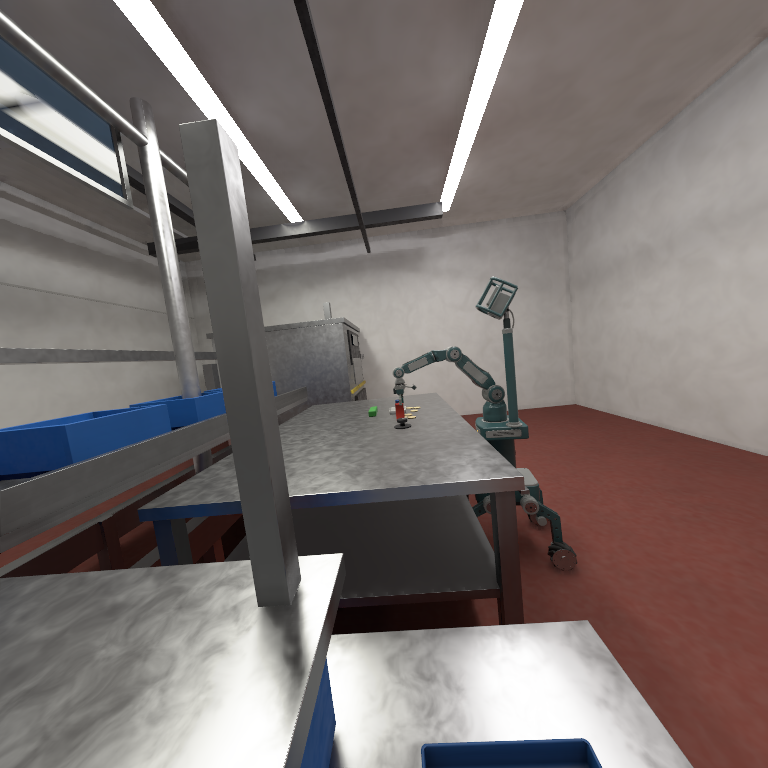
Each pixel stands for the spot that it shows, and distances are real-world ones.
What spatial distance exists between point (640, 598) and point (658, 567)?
1.006ft

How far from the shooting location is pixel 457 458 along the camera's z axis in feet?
3.964

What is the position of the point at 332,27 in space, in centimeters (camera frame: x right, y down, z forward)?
(-35.5, -245.5, 198.2)

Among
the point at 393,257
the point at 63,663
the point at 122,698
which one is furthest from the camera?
the point at 393,257

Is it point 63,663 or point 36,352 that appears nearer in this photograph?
point 63,663

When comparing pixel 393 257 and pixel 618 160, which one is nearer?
pixel 618 160

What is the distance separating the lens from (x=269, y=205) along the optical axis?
4.044m

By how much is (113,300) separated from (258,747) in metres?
5.580

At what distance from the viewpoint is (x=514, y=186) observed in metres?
4.261

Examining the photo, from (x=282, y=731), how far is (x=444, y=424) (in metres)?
1.541

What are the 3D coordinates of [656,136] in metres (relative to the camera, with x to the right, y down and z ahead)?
(3.242, -2.945, 3.425)

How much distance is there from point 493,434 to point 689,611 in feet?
3.715

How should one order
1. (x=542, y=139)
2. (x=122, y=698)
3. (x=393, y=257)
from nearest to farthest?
(x=122, y=698) → (x=542, y=139) → (x=393, y=257)

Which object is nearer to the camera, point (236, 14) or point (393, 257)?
point (236, 14)

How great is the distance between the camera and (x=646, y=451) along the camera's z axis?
3.092 meters

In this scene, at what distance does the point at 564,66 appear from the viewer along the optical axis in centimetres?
245.8

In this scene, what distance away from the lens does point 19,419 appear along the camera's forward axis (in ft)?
9.803

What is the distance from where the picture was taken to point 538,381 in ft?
18.303

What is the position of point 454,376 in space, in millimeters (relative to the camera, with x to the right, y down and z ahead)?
(1382, -147, 5644)

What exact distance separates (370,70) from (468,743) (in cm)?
364.5

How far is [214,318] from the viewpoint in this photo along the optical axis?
46.3cm

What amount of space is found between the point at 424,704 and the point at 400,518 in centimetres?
100.0

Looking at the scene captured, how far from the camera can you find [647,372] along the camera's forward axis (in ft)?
12.781
